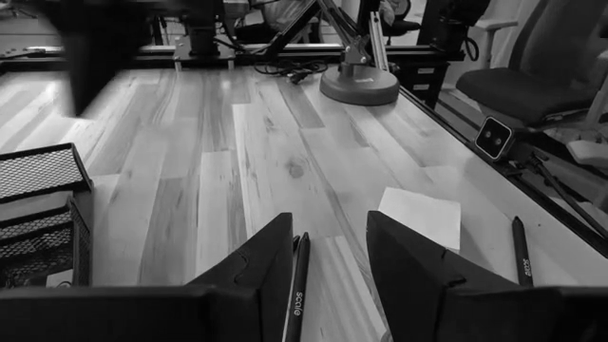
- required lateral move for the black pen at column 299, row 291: Left.
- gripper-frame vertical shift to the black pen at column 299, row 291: Down 0.112 metres.
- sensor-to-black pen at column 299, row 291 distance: 0.239 metres.
